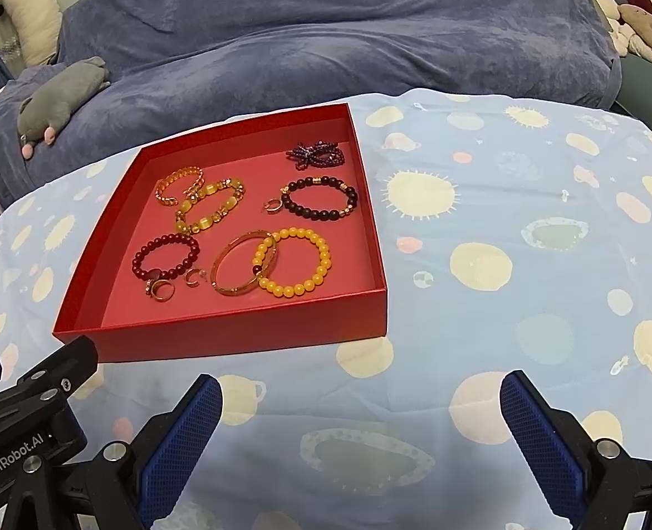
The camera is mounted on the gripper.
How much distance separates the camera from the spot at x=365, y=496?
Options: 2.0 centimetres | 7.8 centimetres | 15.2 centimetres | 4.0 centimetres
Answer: 15.2 centimetres
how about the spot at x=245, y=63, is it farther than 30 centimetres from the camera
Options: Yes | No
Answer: Yes
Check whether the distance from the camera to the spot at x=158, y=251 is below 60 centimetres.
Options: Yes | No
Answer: Yes
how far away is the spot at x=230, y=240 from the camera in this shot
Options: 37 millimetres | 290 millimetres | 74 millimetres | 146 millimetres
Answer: 290 millimetres
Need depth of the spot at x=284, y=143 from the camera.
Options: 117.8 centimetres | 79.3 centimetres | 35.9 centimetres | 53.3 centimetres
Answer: 35.9 centimetres
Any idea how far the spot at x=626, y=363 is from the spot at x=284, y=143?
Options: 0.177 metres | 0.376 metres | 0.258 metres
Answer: 0.376 metres
